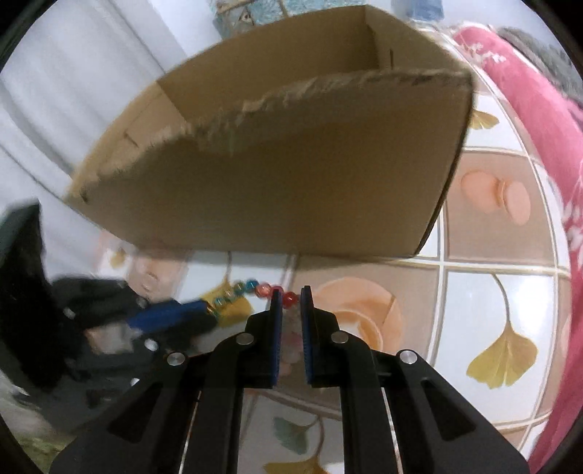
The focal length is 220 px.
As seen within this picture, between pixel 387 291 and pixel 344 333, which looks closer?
pixel 344 333

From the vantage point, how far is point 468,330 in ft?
0.289

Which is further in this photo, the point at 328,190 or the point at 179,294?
the point at 179,294

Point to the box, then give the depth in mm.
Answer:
(291,175), 75 mm

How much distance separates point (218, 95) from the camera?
9.68 inches

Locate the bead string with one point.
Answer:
(251, 285)

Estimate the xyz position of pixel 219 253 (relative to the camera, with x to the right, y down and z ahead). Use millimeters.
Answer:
(-56, 10, 175)

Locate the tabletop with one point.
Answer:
(492,310)

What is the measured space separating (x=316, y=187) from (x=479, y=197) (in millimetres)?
127

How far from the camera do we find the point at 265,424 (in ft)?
0.346

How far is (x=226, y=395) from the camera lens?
0.050 meters

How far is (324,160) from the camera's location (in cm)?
6.5

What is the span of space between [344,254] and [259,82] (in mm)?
235

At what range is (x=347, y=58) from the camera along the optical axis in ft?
0.584

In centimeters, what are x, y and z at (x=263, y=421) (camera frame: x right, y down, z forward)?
(-1.6, 11.3, 10.7)

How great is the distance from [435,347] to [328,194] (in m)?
0.102

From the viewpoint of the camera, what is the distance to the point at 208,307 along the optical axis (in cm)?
14.9

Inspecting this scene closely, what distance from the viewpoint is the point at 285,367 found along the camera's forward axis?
0.396 feet

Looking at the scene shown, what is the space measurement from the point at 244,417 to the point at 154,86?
38.6 cm

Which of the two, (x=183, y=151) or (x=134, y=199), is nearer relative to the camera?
(x=183, y=151)
